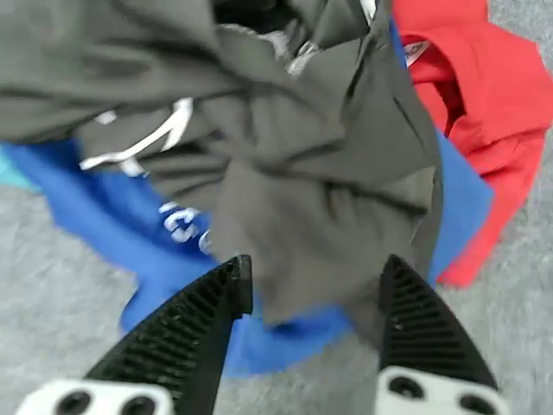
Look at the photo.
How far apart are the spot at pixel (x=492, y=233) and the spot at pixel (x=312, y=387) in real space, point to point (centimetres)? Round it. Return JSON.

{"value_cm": 14}

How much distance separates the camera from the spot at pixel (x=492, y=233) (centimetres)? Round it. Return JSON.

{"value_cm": 23}

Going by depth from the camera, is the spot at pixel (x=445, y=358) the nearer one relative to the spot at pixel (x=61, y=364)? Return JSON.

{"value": true}

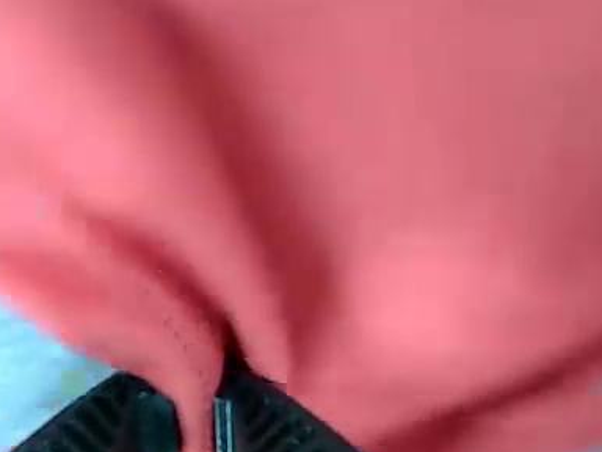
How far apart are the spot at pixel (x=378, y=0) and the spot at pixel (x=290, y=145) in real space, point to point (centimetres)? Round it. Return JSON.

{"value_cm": 3}

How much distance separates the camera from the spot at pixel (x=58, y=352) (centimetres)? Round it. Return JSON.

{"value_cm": 16}

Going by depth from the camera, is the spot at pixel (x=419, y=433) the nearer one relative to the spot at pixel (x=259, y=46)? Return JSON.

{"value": false}

